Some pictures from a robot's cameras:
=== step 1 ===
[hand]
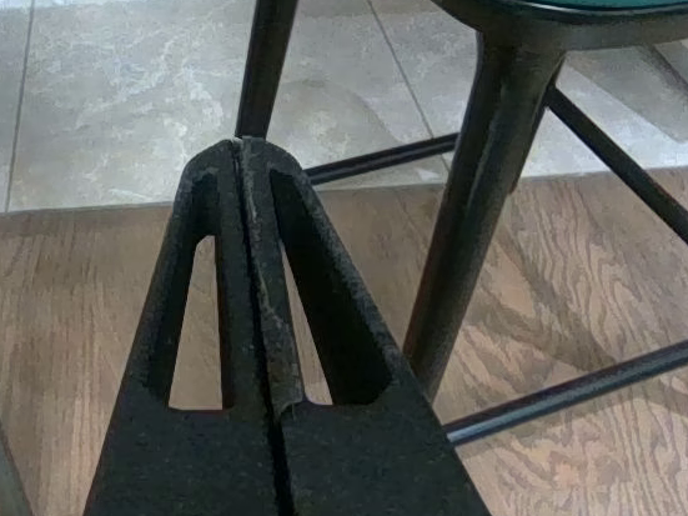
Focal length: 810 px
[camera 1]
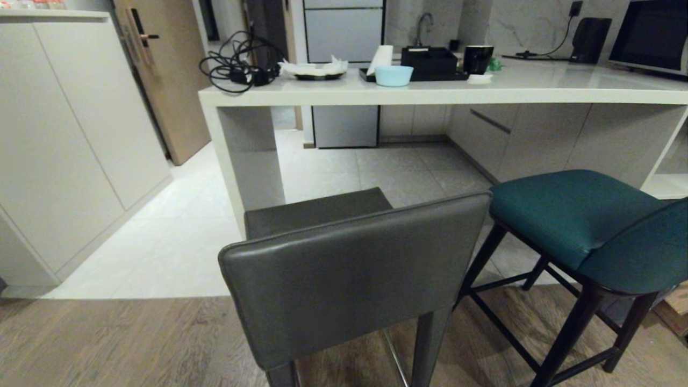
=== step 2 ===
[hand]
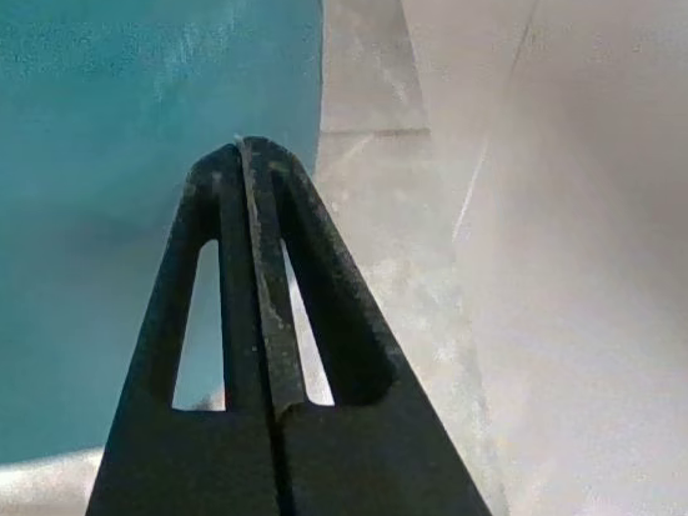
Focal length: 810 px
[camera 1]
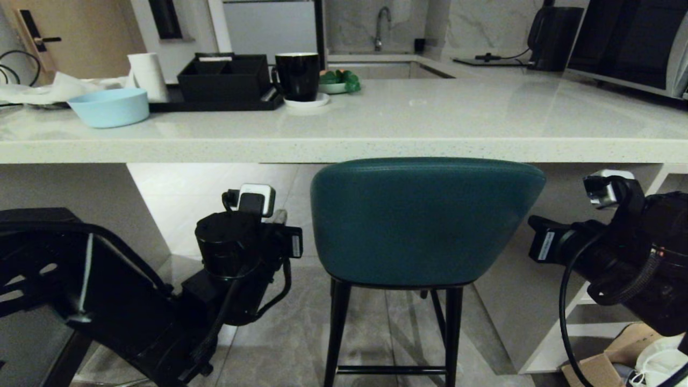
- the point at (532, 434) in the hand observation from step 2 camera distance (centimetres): 65.6
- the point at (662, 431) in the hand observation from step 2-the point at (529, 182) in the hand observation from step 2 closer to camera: point at (662, 431) in the hand observation from step 2
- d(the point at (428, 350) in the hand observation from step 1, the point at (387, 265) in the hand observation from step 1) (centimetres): 42.1
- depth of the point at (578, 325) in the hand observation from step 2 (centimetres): 55.1
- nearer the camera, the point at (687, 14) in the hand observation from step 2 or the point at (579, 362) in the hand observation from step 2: point at (687, 14) in the hand observation from step 2
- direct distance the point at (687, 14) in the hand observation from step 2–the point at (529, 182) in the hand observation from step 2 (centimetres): 24.6
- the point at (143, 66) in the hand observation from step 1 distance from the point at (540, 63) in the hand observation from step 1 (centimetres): 90.1
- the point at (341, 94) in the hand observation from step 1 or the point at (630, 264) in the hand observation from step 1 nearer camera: point at (630, 264) in the hand observation from step 1
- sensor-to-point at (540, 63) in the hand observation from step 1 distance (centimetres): 46.6
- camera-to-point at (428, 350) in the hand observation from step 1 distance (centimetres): 59.9
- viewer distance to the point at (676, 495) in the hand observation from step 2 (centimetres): 44.3
